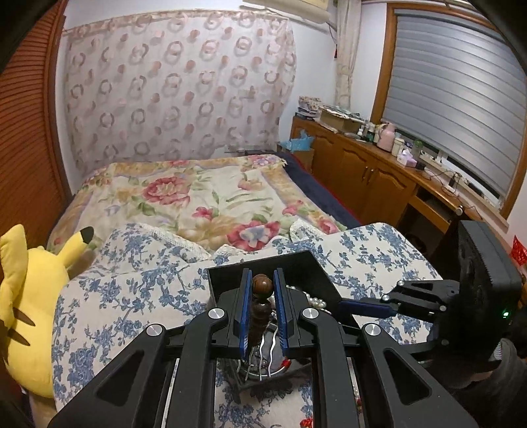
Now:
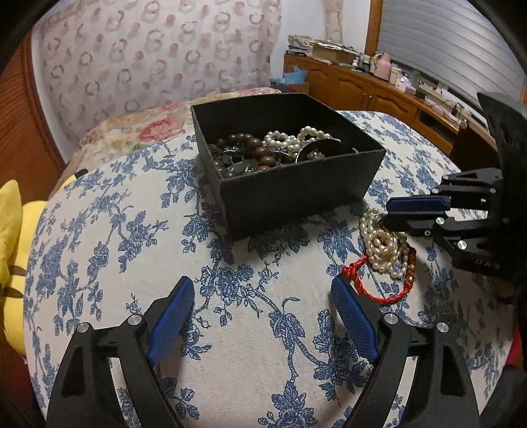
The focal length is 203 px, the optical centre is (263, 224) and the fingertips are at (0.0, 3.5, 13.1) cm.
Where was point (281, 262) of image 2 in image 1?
[272, 404]
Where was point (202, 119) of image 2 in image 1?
[214, 277]
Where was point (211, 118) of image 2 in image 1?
[223, 275]
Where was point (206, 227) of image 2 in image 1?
[221, 376]
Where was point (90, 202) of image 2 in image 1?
[112, 320]
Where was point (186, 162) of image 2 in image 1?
[200, 306]
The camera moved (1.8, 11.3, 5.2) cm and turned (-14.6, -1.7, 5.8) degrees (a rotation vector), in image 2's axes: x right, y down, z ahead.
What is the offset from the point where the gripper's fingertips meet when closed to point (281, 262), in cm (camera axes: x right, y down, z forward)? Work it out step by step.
In image 1: (272, 404)
Lens distortion: too large to triangulate
Estimated depth ~ 13.4 cm
Right of the camera = (x - centre x) * depth / focal length = (281 - 263) * 13.4 / 203 = 1.2 cm
Down from the camera = (y - centre y) * depth / focal length = (262 - 224) * 13.4 / 203 = 2.5 cm
From the fingertips = (right, down, depth) - fingertips = (1.2, 2.5, 13.4) - (0.0, 3.5, 13.1) = (1.2, -1.0, 0.3) cm
Would the fingertips close on that exact spot? maybe
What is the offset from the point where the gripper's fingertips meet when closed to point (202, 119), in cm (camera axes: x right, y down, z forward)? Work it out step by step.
In image 1: (214, 277)
Lens distortion: too large to triangulate
Estimated depth ~ 17.3 cm
Right of the camera ~ -6.0 cm
Down from the camera ~ -10.2 cm
From the fingertips = (right, down, depth) - fingertips = (-6.0, -10.2, 17.3) - (0.0, 3.5, 13.1) = (-6.0, -13.7, 4.2) cm
Would the fingertips close on that exact spot? no
